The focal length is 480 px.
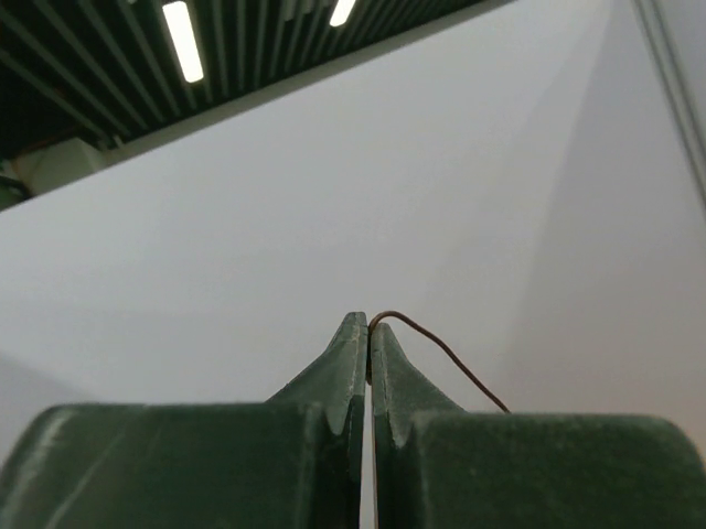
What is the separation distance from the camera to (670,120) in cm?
81.8

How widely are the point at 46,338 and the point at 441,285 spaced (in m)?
0.543

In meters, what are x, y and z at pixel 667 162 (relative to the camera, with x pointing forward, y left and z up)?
(0.823, -0.563, 0.182)

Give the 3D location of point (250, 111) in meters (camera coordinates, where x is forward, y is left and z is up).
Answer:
(0.647, 0.136, 0.205)

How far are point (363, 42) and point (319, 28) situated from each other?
46.3cm

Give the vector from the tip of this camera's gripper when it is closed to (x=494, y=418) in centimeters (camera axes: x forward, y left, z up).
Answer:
(-11.6, -0.5, 0.9)

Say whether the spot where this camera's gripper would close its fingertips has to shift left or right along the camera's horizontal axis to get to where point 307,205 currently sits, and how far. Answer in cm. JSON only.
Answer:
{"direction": "left", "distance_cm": 6.9}

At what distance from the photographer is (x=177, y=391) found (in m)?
0.655

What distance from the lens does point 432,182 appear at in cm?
72.0

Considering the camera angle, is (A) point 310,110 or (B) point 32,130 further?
(B) point 32,130

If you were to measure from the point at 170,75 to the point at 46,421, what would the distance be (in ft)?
9.673

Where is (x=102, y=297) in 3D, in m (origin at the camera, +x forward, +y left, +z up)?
(0.622, 0.322, -0.042)

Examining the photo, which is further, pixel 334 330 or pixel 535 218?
pixel 535 218

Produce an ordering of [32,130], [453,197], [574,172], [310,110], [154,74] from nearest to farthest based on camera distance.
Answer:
[310,110]
[453,197]
[574,172]
[154,74]
[32,130]

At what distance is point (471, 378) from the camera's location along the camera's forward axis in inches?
29.69

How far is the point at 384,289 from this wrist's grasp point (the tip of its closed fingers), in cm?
56.8

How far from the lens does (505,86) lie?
0.736m

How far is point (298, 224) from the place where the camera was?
67.6 cm

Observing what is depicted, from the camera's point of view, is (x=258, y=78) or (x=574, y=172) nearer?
(x=574, y=172)

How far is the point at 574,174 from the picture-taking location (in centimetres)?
77.8

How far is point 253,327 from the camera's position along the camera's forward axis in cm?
67.4

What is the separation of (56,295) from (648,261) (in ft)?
3.048

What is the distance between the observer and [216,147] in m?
0.640

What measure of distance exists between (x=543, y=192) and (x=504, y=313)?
20.8 centimetres

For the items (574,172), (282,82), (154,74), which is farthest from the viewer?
(282,82)

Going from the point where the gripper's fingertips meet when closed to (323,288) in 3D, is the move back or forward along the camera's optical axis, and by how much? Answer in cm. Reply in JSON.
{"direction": "forward", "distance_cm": 54.4}

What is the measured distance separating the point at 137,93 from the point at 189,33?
0.591m
